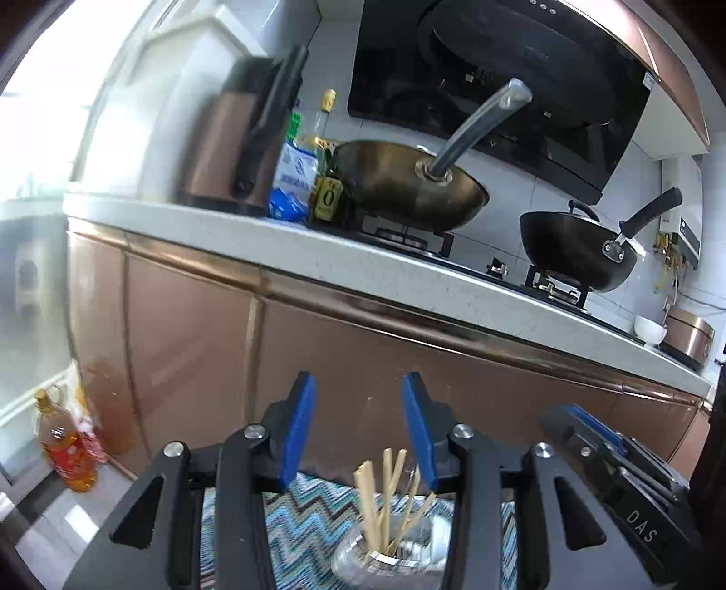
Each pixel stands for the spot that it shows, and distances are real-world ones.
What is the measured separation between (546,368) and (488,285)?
5.66 inches

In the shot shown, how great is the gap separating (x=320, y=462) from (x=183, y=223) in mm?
378

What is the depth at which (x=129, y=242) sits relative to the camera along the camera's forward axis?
30.8 cm

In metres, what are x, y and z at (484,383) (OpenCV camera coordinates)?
(0.150, 0.093, 0.302)

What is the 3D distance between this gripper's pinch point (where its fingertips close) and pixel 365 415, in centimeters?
22.3

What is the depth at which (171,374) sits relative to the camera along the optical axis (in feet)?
1.159

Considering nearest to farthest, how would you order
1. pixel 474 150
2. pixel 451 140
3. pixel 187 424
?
pixel 451 140, pixel 187 424, pixel 474 150

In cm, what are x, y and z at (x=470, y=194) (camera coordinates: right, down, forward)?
(19.7, -19.6, 43.8)

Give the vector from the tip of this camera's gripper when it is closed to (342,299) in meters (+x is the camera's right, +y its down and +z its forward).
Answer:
(-0.017, -0.041, 0.163)

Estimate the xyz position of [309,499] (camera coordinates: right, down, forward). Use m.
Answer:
(-0.070, 0.272, 0.320)

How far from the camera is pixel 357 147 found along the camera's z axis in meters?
0.428

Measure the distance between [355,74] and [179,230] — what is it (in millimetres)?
678

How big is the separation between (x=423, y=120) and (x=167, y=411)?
95.6cm

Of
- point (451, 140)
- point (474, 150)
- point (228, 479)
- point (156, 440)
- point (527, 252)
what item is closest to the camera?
point (228, 479)

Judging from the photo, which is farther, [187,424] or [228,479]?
[187,424]

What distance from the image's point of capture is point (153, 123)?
259 mm

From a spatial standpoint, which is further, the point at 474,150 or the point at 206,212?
the point at 474,150

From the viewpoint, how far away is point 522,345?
28.4 cm

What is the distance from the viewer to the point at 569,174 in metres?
0.640

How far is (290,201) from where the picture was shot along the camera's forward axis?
51.6cm

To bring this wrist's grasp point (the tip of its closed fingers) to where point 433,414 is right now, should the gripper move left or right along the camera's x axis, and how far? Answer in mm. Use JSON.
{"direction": "right", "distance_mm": 27}

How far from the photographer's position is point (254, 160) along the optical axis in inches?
12.50

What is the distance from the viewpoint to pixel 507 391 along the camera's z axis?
11.88 inches

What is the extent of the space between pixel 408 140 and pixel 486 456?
0.887 meters

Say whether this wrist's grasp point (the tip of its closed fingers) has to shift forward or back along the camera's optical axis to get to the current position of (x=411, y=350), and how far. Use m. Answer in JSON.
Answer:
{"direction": "forward", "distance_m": 0.170}

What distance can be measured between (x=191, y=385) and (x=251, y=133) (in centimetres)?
36.8

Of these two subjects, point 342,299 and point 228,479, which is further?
point 342,299
